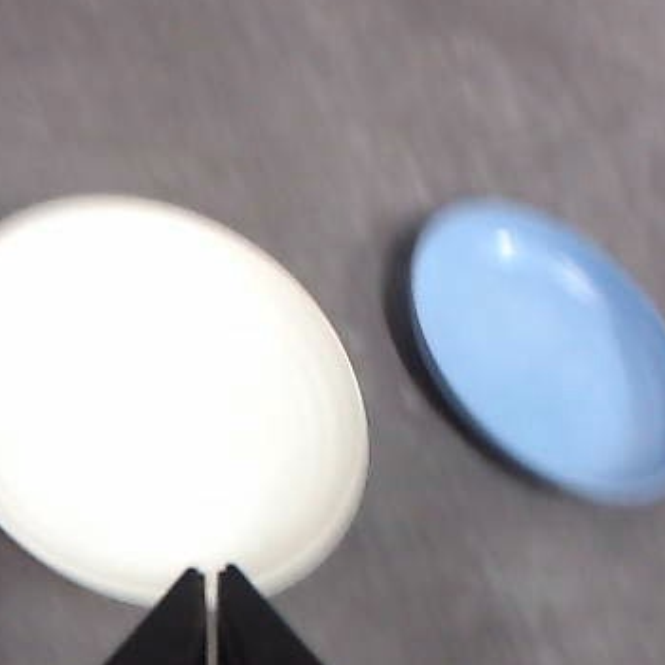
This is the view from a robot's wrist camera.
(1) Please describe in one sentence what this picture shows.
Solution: The picture shows a white plate on the left and a blue dish on the right, both resting on a grey surface, with the dark tips of a gripper visible at the bottom edge.
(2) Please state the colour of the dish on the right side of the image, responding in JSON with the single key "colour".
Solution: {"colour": "blue"}
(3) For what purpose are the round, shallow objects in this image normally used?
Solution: They are normally used for holding or serving food.
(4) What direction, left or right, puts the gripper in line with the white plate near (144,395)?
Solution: Left.
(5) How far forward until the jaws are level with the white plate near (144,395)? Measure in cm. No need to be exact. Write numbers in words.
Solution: Twenty-seven centimetres.
